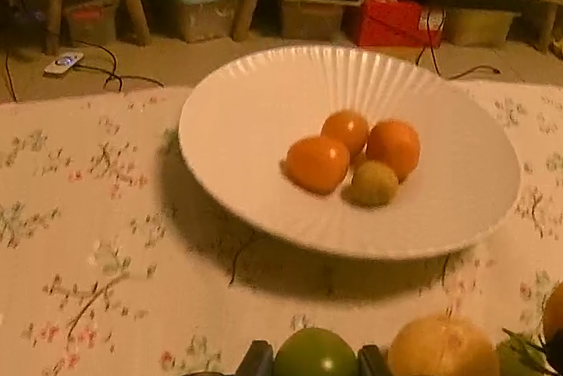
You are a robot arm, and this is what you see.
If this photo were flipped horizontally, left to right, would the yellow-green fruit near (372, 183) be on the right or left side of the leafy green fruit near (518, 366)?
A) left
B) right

B)

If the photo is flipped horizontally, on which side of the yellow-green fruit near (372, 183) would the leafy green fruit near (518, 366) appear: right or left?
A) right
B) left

B)

